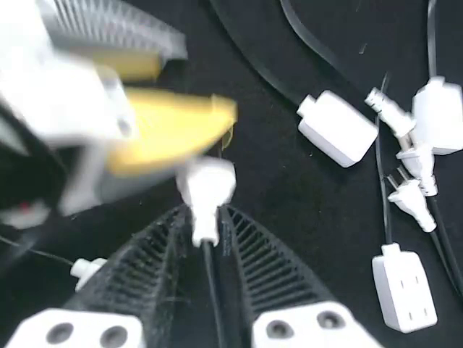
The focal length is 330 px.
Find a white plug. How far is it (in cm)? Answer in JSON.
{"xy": [333, 126], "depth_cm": 23.0}
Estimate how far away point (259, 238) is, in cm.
10.9
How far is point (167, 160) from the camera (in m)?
0.10
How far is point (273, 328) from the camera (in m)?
0.07
